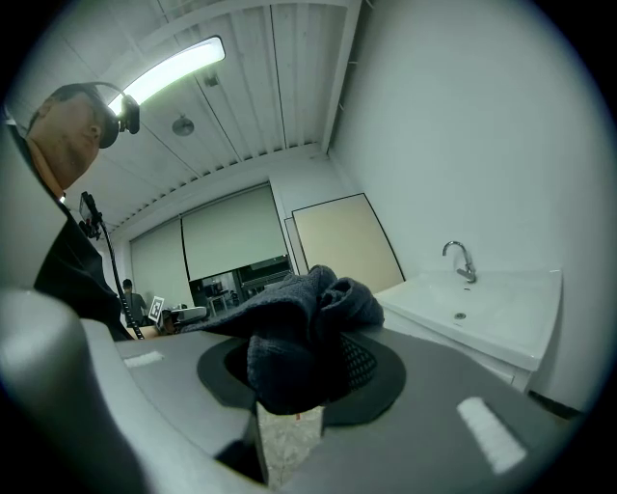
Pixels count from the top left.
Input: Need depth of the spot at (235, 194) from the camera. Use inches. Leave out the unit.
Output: 91.7
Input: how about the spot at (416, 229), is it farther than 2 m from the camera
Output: Nope.
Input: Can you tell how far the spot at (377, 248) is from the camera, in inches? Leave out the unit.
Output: 57.5
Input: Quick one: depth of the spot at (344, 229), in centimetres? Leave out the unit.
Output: 155.1
